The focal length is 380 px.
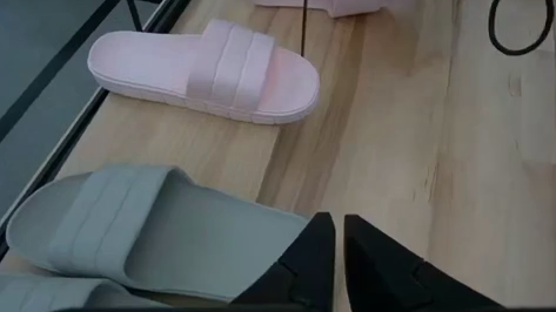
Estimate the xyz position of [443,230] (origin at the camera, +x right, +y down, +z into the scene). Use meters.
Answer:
(0.171, 0.077, 0.379)

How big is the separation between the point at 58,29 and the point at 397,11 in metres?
1.82

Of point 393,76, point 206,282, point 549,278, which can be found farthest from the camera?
point 393,76

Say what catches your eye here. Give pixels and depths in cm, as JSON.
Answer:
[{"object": "grey slides", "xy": [160, 231], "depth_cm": 31.6}]

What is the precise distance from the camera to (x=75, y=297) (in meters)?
0.26

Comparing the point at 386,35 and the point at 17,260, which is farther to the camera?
the point at 386,35

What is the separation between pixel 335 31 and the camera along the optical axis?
55.1 centimetres

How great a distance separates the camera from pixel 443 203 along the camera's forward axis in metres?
0.40

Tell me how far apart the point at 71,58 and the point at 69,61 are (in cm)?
2.4

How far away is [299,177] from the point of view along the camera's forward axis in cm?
42.2

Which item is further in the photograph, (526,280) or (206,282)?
(526,280)

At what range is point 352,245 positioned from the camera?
3.56 inches

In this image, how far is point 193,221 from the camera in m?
0.32

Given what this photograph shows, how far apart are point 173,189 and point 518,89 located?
44.3 cm

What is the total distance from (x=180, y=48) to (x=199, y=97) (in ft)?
0.21

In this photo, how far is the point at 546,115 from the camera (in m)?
0.45

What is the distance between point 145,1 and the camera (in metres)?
2.05

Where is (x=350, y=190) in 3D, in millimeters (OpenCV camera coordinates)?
(80, 38, 411)
